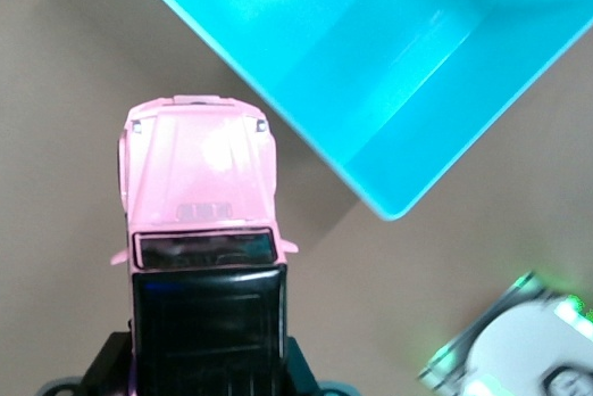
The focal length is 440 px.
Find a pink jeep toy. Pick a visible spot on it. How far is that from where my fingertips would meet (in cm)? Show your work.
Where the fingertips would meet: pixel (206, 355), depth ≈ 16.4 cm
Pink jeep toy: pixel (199, 262), depth ≈ 12.8 cm
Forward = object depth - fingertip depth = 12.8 - 16.4 = -3.6 cm
Right of the fingertips ≈ 0.0 cm
Down from the fingertips ≈ -4.0 cm
Distance = sqrt(forward^2 + right^2 + down^2) = sqrt((-3.6)^2 + 0.0^2 + (-4.0)^2) = 5.4 cm
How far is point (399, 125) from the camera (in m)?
0.382
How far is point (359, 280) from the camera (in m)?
0.448
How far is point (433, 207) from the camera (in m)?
0.433
